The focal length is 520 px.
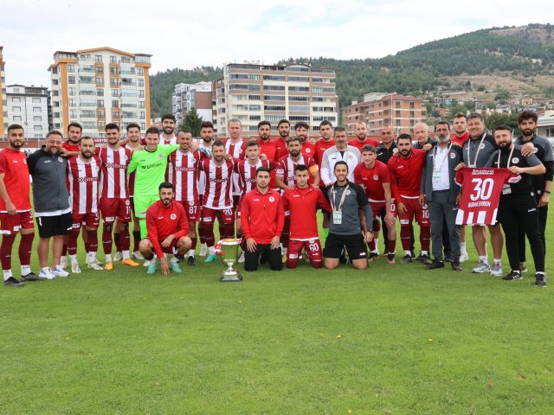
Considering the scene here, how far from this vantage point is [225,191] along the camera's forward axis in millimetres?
8719

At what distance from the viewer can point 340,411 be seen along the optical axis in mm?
3336

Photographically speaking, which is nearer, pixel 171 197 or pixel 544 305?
pixel 544 305

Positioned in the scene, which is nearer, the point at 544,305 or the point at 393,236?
the point at 544,305

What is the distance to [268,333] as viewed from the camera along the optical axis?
4.79 metres

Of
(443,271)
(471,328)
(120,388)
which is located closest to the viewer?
(120,388)

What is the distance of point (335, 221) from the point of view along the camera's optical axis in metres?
8.05

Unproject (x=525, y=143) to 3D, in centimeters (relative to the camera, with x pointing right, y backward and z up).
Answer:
(331, -694, 86)

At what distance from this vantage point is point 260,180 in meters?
7.93

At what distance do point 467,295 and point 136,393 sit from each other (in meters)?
4.07

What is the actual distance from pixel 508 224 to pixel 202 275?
427 cm

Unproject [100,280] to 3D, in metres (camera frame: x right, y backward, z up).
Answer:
(-2.47, -7.29, -1.03)

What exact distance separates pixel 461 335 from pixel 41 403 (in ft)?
11.3

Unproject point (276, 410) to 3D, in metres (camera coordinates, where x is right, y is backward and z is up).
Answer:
(0.00, -3.35, -1.31)

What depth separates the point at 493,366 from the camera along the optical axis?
3.99 meters

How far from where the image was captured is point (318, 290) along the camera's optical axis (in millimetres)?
6492

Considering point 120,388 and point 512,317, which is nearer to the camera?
point 120,388

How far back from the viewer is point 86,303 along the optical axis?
5.99m

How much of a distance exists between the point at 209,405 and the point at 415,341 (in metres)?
2.00

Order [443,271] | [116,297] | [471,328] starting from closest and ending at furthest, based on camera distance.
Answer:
1. [471,328]
2. [116,297]
3. [443,271]

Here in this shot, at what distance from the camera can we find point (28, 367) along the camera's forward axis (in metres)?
4.10

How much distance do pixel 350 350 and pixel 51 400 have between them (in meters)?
2.29

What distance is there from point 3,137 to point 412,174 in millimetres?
72183
